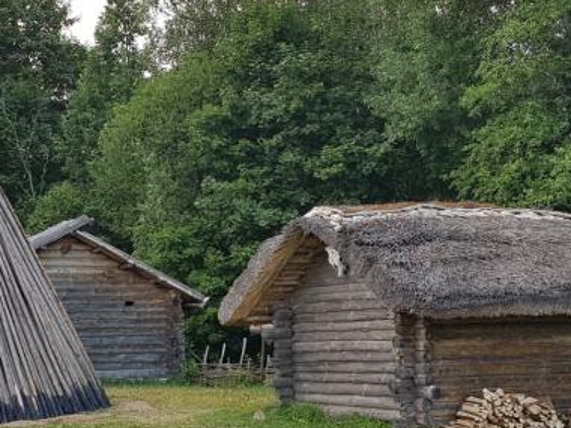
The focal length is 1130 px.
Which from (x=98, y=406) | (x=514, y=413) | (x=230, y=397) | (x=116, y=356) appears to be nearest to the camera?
(x=514, y=413)

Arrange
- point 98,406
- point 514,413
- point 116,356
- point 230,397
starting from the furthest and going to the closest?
point 116,356
point 230,397
point 98,406
point 514,413

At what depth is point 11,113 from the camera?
4370 cm

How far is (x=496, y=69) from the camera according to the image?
90.0 ft

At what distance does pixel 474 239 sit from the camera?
1716cm

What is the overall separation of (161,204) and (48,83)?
13.3 meters

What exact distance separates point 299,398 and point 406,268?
5.03 metres

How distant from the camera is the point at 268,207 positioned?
3393 cm

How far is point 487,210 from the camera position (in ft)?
61.6

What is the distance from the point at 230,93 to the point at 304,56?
97.9 inches

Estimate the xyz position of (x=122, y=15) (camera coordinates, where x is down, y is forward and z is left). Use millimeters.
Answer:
(-8864, 50368, 7287)

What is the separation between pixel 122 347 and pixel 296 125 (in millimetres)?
8498

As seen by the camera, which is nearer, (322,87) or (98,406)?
(98,406)

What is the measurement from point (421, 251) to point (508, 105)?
13.0 m

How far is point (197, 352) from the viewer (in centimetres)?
3686

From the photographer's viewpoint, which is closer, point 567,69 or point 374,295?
point 374,295

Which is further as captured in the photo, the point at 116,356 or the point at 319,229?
the point at 116,356

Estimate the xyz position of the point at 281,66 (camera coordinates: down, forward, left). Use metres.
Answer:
(-4.45, 34.28, 0.12)

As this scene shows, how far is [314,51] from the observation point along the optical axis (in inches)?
1385

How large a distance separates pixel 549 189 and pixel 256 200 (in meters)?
10.7

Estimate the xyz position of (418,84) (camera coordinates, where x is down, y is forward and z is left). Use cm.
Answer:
(-354, 3126, -364)

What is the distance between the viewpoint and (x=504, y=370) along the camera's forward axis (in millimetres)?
16922

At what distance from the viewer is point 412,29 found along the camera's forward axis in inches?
1225
